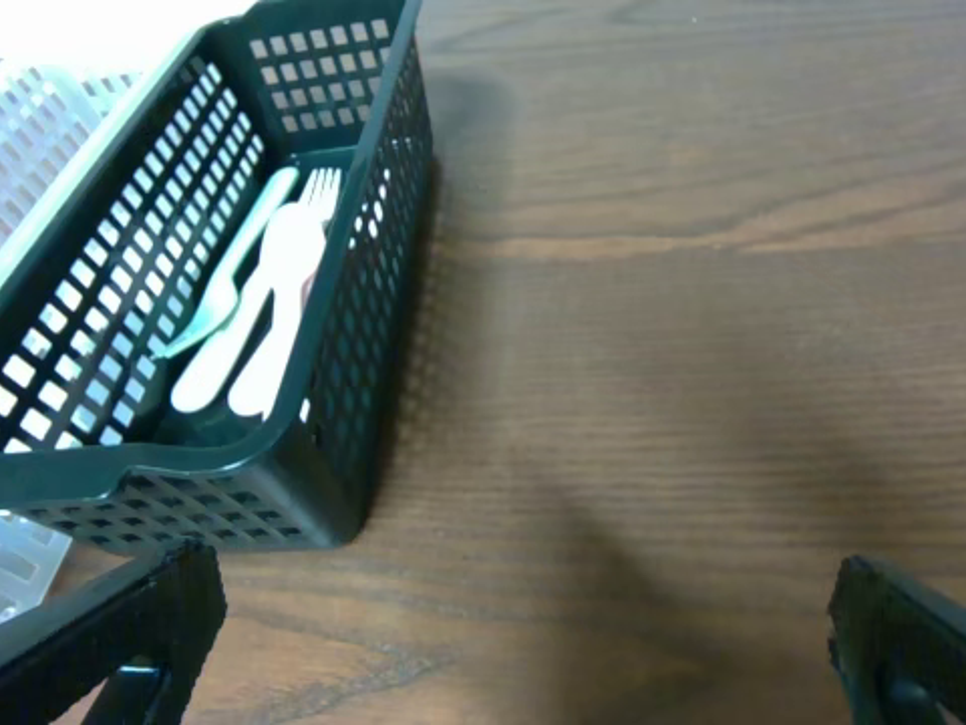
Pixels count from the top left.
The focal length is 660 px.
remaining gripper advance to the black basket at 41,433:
12.6 cm
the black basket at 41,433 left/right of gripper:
Left
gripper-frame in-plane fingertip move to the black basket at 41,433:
Left 17.2 cm; down 4.9 cm
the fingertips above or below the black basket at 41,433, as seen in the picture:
Below
